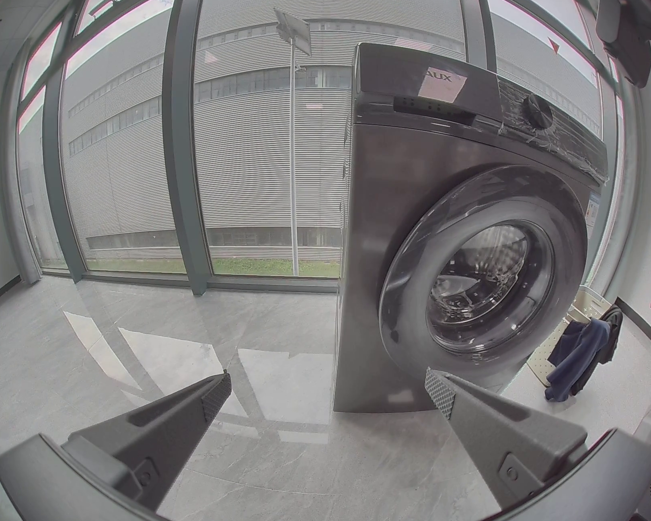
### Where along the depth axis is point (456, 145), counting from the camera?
Approximately 241 millimeters.

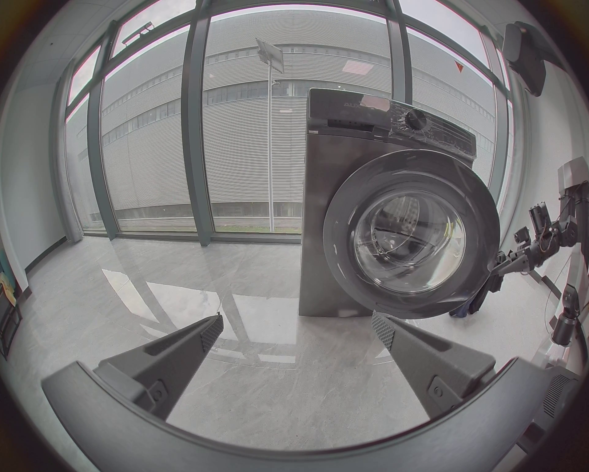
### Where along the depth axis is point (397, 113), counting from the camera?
Approximately 305 millimeters.

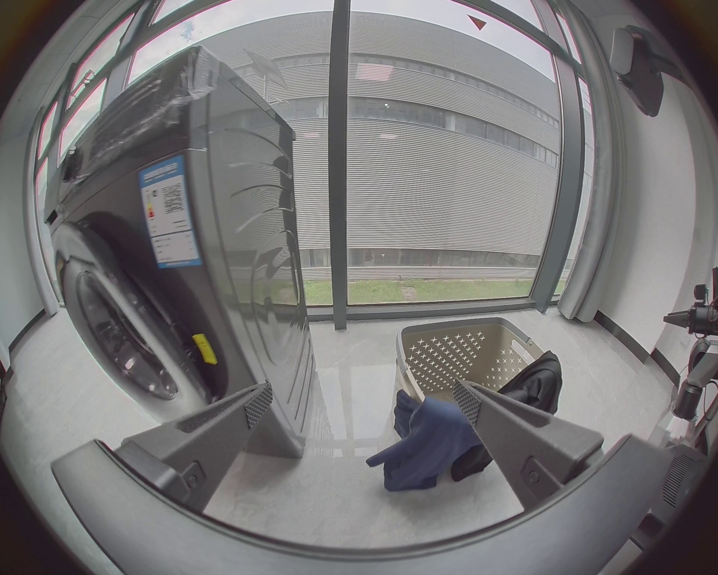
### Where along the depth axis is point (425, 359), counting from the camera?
Approximately 547 millimeters.

